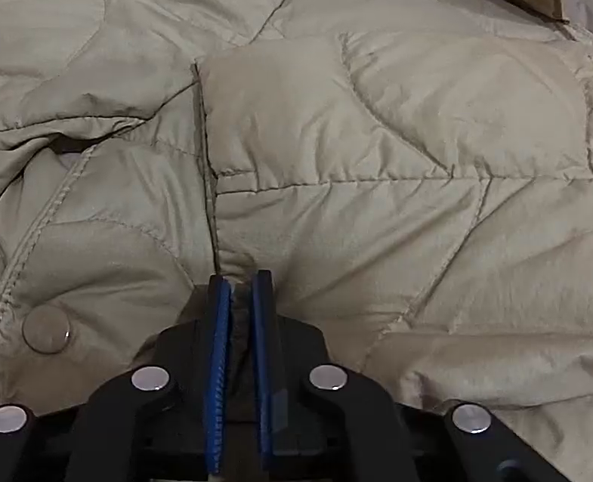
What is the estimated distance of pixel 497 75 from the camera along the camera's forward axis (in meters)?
0.137

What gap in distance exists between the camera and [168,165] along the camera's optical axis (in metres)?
0.123

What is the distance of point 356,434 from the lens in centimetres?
6.7

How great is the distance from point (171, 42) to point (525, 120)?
0.406 feet

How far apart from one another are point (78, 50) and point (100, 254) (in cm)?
8.4

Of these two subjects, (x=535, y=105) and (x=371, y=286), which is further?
(x=535, y=105)

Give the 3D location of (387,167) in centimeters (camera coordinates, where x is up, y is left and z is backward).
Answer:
(1.9, -2.5, -12.4)

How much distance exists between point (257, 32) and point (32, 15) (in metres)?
0.093

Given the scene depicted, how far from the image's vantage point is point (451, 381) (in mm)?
94

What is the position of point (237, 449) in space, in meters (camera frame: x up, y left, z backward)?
(-0.044, 0.011, -0.091)

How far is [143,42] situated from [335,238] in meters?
0.100

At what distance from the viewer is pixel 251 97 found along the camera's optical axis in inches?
5.25

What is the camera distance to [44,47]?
14.0cm

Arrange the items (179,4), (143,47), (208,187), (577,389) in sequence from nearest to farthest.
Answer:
(577,389)
(208,187)
(143,47)
(179,4)

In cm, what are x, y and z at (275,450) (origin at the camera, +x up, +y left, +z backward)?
(-3.3, 0.2, -6.8)

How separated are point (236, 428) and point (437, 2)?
0.655 ft

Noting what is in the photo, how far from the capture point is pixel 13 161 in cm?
11.9

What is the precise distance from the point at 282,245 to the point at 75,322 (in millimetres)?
54

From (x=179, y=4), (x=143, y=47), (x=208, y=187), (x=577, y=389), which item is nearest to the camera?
(x=577, y=389)

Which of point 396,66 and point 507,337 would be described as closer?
point 507,337

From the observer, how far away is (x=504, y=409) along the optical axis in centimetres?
9.4

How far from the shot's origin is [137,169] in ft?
0.395

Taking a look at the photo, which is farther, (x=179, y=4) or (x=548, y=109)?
(x=179, y=4)
